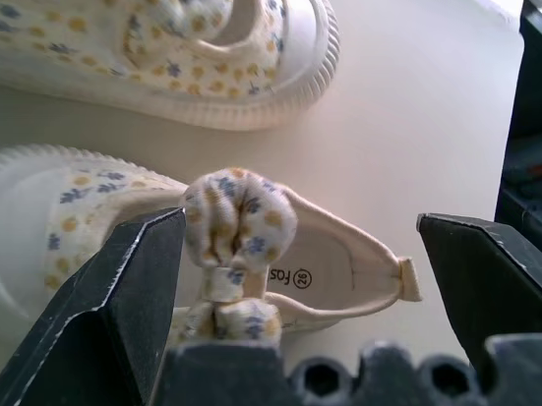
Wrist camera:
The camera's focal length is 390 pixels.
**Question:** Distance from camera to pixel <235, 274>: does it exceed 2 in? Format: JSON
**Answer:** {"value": true}

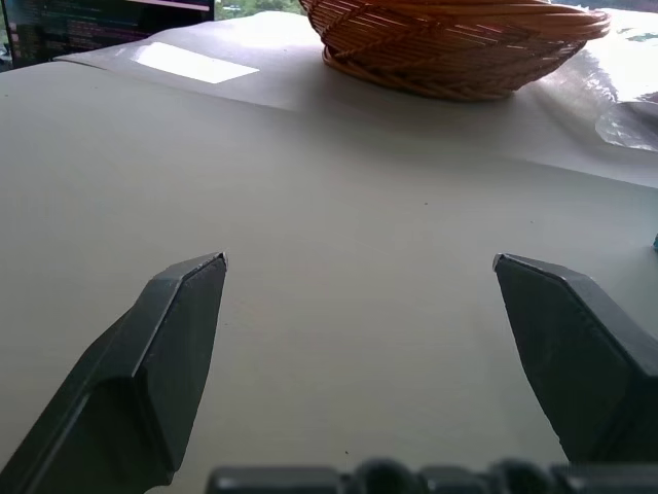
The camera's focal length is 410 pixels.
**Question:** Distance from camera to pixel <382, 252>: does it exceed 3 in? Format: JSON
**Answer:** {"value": true}

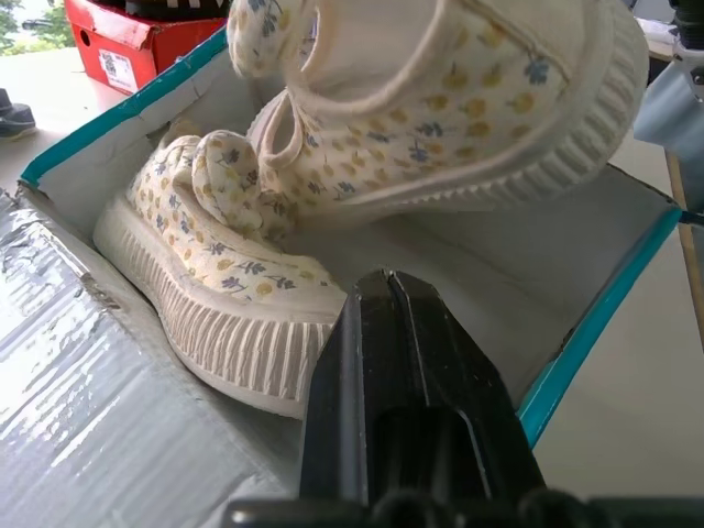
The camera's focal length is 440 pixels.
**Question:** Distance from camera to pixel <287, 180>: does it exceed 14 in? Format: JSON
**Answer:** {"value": false}

